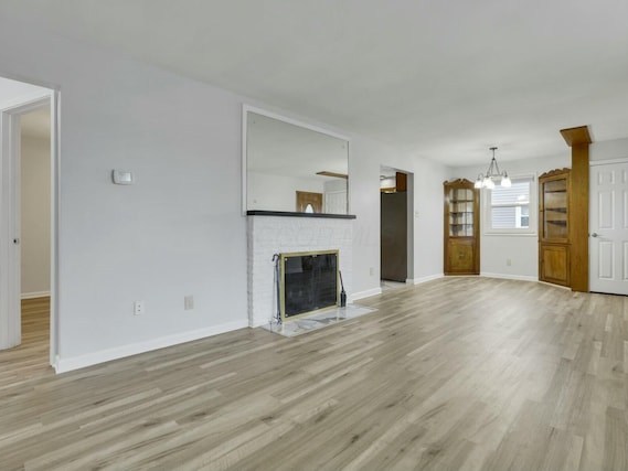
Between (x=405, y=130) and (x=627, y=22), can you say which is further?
(x=405, y=130)

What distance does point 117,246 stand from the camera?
2.92 meters

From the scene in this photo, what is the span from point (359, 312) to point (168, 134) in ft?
9.57

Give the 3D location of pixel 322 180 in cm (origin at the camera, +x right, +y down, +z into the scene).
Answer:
(12, -73, 462)

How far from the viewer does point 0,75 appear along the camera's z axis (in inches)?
96.7

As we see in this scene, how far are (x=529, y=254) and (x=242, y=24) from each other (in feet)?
22.3

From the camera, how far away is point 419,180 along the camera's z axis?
22.1ft

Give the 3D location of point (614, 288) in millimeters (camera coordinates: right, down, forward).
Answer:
(4759, 839, 5367)

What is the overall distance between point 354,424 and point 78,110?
2.94m

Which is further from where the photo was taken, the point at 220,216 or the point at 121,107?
the point at 220,216

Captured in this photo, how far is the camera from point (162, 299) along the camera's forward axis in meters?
3.18

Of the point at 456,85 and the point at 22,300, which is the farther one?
the point at 22,300

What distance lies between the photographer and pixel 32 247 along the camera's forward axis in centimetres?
568

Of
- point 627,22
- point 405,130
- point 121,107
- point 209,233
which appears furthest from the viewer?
point 405,130

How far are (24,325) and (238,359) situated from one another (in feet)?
9.09

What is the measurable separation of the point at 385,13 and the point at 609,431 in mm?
2754

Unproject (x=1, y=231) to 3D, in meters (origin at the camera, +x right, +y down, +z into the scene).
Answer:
(-2.74, -0.04, 3.17)

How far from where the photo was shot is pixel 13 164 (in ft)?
10.5

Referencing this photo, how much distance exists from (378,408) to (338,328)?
169cm

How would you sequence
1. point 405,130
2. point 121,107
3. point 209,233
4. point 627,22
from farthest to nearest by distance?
point 405,130, point 209,233, point 121,107, point 627,22

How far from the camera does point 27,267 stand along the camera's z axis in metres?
5.62

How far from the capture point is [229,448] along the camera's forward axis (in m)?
1.72

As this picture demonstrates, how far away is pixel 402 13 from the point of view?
2.27 metres
